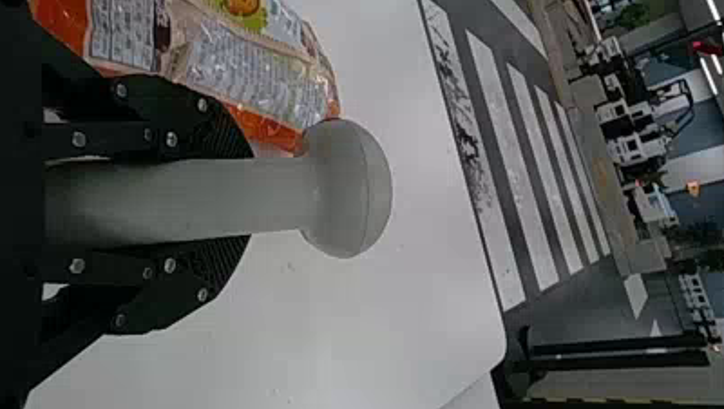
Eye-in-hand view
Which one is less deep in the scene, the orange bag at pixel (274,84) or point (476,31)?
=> orange bag at pixel (274,84)
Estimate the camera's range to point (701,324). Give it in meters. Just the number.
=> 11.53
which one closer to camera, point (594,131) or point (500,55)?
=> point (500,55)
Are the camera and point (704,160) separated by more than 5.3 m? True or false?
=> true
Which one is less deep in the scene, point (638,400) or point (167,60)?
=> point (167,60)
